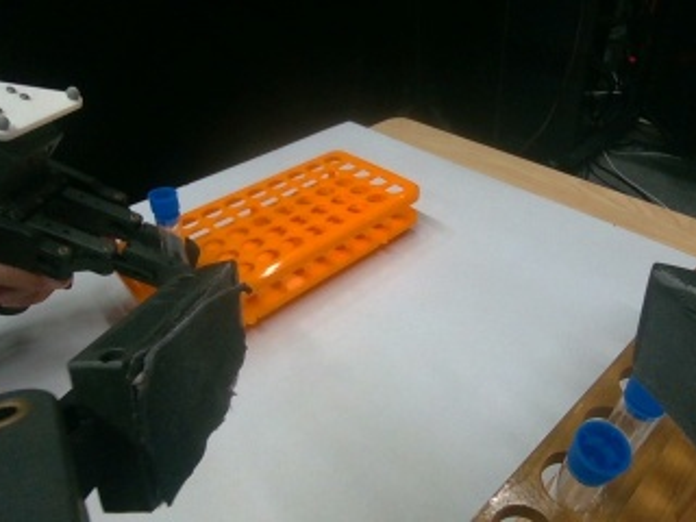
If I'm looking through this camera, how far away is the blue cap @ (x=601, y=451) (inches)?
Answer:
6 in.
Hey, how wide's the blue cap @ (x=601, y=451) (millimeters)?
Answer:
17 mm.
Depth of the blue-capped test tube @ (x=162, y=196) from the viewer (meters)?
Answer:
0.27 m.
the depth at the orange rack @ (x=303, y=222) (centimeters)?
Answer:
40 cm.
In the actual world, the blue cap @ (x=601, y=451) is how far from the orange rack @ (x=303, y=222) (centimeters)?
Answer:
30 cm.
